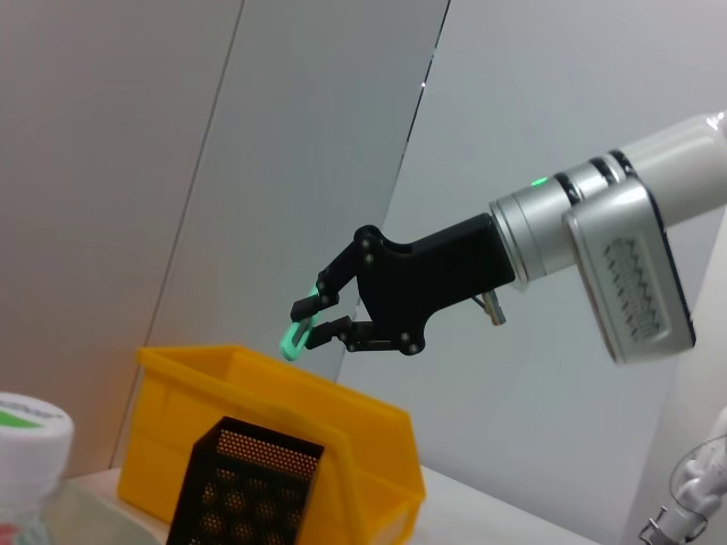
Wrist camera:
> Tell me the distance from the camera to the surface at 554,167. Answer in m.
0.881
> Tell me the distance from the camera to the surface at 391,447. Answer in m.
0.584
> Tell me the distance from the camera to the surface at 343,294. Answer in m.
0.915
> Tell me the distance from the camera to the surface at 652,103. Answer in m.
0.845
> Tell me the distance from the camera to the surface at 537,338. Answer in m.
0.873
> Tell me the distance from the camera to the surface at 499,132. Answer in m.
0.910
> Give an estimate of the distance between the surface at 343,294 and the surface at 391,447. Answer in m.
0.355
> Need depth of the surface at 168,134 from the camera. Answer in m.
0.546
